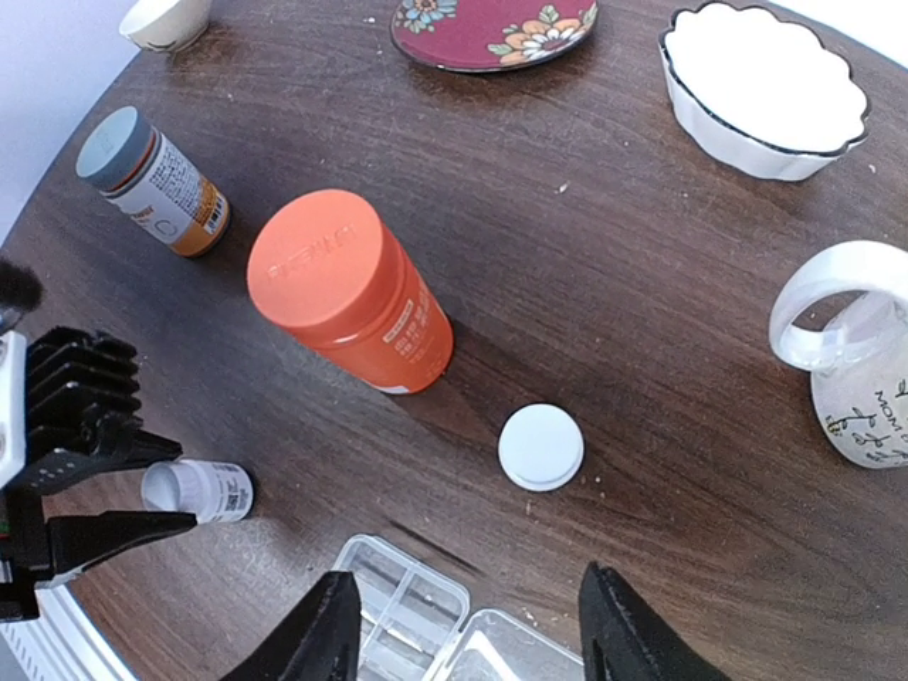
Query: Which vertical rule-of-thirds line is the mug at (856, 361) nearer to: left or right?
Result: Right.
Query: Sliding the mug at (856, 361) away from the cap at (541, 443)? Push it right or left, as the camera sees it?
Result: Right.
